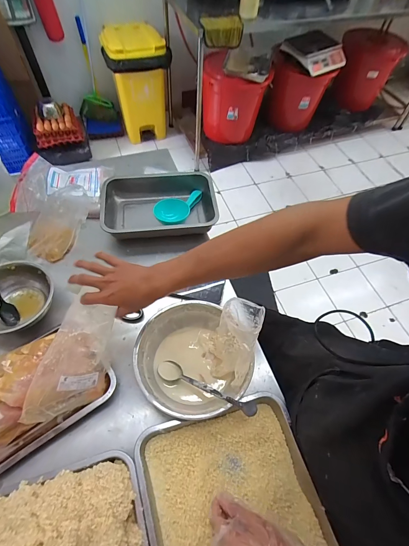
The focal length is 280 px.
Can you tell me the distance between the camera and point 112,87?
2354 mm

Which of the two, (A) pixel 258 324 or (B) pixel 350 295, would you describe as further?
(B) pixel 350 295

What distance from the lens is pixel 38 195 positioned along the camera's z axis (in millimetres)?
760

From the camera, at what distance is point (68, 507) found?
0.385 metres

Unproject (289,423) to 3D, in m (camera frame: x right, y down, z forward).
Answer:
(0.159, 0.284, 0.502)

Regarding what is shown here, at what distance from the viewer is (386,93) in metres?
2.266

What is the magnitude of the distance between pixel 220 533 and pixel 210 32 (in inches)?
78.85

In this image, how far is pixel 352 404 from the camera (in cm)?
35.7

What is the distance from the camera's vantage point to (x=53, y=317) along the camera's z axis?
0.668 m

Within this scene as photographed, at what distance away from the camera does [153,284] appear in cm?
44.5

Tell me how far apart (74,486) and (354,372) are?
0.476m

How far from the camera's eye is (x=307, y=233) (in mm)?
359

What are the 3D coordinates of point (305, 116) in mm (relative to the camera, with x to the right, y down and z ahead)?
(715, -1092, 2087)

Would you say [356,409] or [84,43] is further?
[84,43]

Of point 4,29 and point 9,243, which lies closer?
point 9,243

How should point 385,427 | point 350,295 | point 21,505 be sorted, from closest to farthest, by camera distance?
point 385,427, point 21,505, point 350,295

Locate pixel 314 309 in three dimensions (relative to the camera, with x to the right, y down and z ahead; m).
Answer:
(0.654, 0.226, 1.655)

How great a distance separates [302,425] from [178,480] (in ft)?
0.797

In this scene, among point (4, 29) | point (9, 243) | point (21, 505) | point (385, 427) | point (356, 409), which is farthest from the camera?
point (4, 29)

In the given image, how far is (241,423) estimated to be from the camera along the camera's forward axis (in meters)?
0.526

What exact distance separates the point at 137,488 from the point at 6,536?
0.184 metres

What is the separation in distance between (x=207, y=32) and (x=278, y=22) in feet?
1.214

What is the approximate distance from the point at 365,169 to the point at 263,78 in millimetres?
1067
